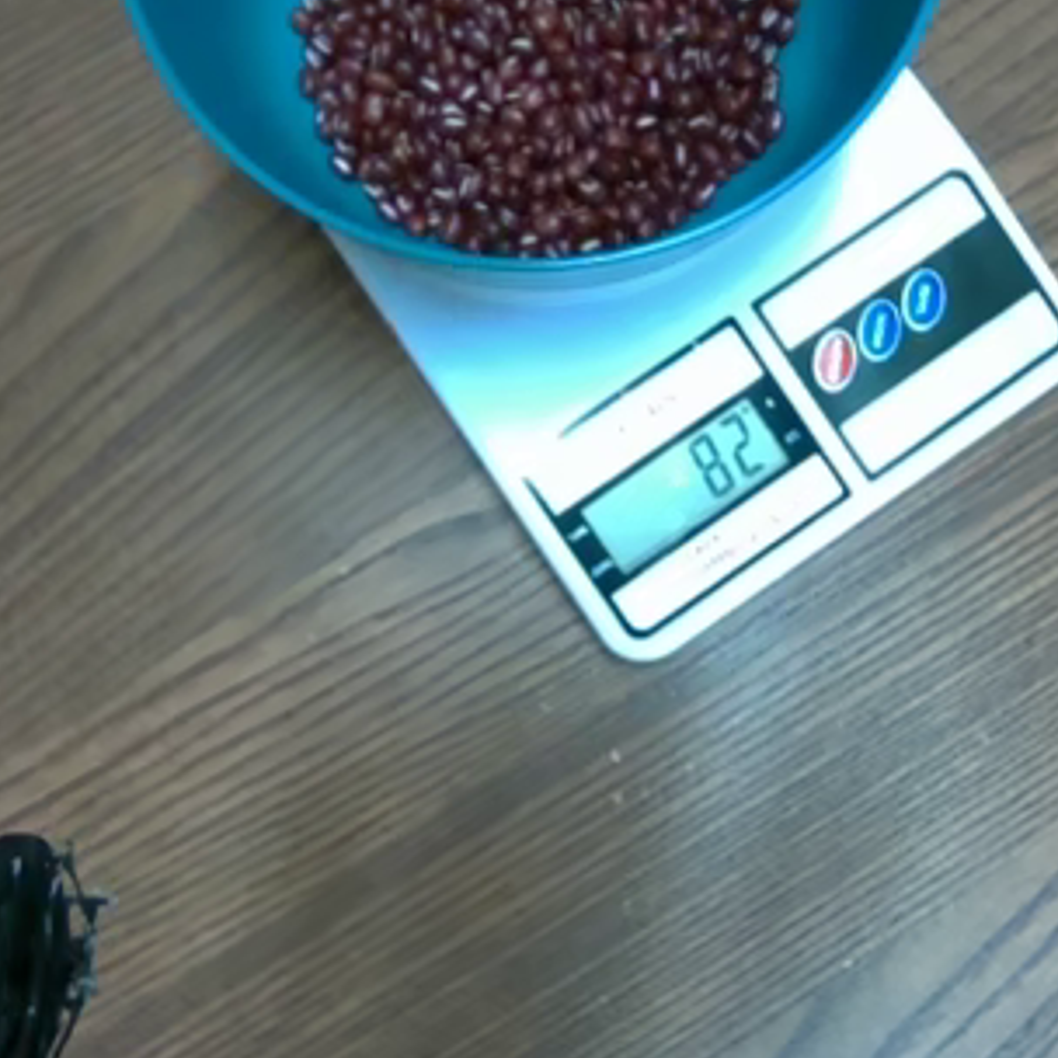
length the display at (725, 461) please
approximately 5.2 centimeters
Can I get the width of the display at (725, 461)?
approximately 2.1 centimeters
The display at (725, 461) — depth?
approximately 29.0 centimeters
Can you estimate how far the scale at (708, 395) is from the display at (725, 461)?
approximately 1.7 centimeters
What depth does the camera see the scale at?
approximately 29.0 centimeters
